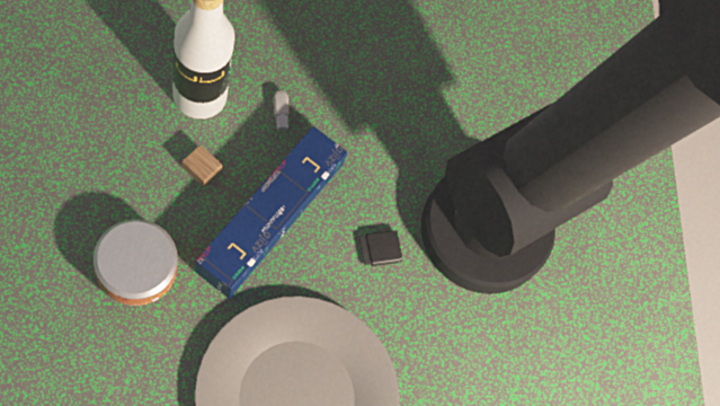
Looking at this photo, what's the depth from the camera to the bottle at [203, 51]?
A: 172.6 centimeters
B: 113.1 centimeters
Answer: B: 113.1 centimeters
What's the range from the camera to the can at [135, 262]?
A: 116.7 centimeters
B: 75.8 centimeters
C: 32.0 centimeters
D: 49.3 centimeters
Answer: A: 116.7 centimeters
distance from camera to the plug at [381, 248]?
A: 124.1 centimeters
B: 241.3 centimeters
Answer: A: 124.1 centimeters
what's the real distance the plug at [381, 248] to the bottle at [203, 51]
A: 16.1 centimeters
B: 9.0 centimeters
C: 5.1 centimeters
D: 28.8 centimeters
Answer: D: 28.8 centimeters
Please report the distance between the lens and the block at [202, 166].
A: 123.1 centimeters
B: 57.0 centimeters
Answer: A: 123.1 centimeters
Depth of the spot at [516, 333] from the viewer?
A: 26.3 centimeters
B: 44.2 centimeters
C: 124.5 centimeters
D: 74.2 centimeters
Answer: C: 124.5 centimeters
